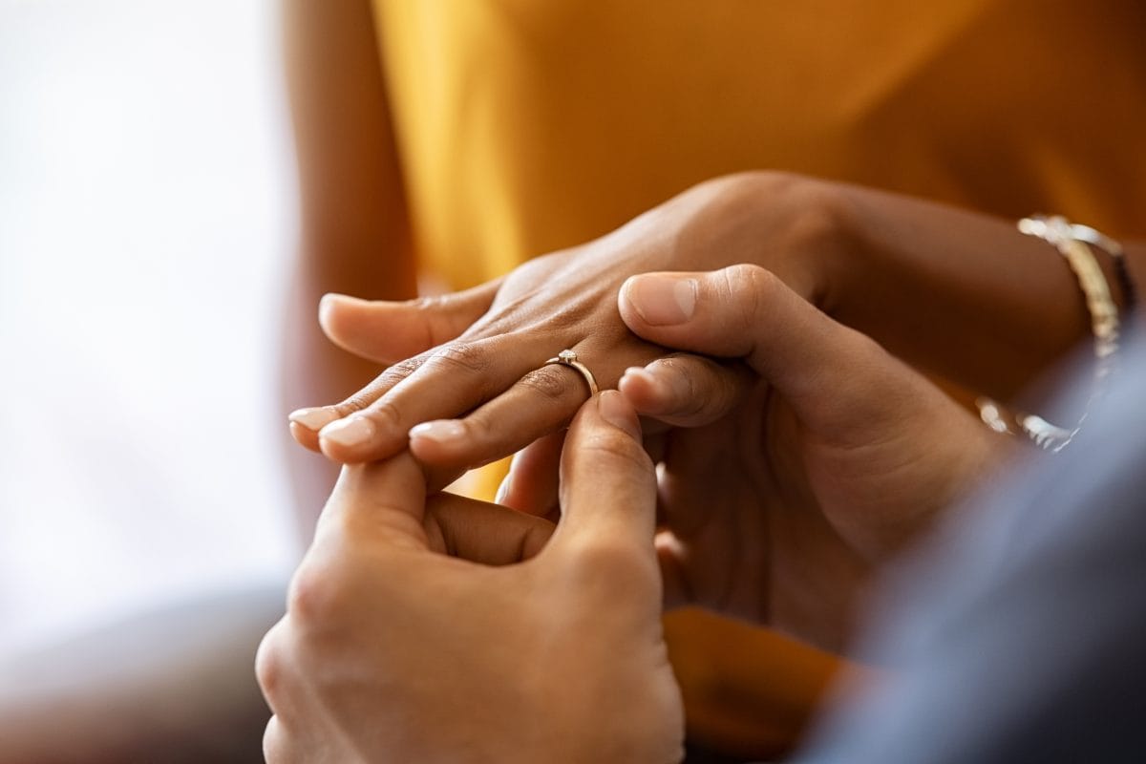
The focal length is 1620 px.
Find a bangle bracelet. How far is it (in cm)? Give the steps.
Position in the image: (1098, 323)
Edge pixels: (1045, 449), (1093, 229)
Apparent size = √((1093 - 1045)² + (449 - 229)²) = 225 px
Actual size ≈ 6.3 cm
Distance from the camera = focal length × actual size / apparent size = 1620 × 6.3 / 225 = 45.4 cm
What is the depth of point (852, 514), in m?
0.419
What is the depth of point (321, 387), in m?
0.554
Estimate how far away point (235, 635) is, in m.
0.479
